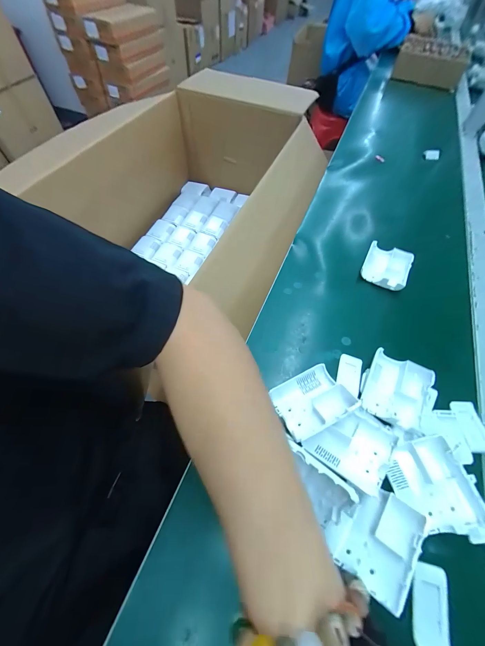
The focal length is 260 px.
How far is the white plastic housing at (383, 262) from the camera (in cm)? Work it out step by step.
Opposite edges: (364, 259), (409, 274)
Physical size ≈ 7.7 cm
Size in the image = √((409 - 364)² + (274 - 259)²) = 47 px
Distance = focal length × physical size / size in the image = 260 × 7.7 / 47 = 42.6 cm
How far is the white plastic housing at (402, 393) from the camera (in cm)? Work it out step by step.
Opposite edges: (365, 379), (427, 405)
Physical size ≈ 8.1 cm
Size in the image = √((427 - 365)² + (405 - 379)²) = 67 px
Distance = focal length × physical size / size in the image = 260 × 8.1 / 67 = 31.4 cm
